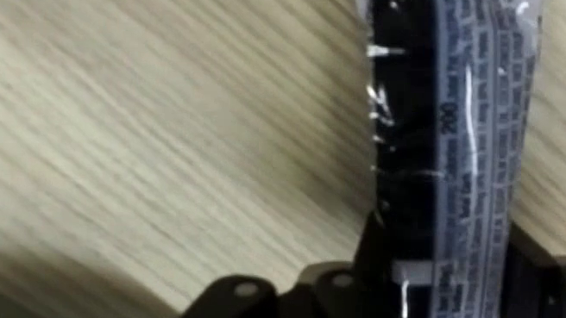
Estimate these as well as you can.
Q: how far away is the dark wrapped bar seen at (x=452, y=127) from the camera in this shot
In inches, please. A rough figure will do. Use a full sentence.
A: Relative to the camera, the dark wrapped bar seen at (x=452, y=127) sits at a depth of 5 inches.
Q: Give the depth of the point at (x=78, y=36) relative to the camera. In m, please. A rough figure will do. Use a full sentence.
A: The point at (x=78, y=36) lies at roughly 0.15 meters from the camera.
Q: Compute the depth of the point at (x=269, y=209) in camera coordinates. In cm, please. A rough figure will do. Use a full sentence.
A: The point at (x=269, y=209) sits 16 centimeters from the camera.
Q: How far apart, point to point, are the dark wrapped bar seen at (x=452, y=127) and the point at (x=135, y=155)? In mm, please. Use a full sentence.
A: From the dark wrapped bar seen at (x=452, y=127) to the point at (x=135, y=155) it is 79 millimeters.
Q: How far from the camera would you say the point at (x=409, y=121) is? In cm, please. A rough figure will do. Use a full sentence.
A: From where the picture was taken, the point at (x=409, y=121) is about 13 centimeters away.
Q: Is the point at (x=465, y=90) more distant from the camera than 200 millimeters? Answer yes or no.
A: No
